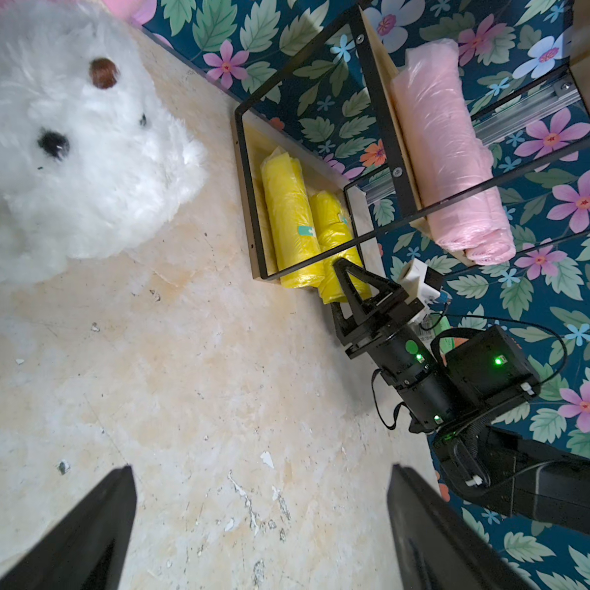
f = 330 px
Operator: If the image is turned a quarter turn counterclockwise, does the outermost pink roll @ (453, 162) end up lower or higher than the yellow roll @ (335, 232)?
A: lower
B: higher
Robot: B
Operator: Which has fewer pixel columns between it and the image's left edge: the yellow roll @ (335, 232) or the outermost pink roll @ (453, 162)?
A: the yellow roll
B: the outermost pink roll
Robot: A
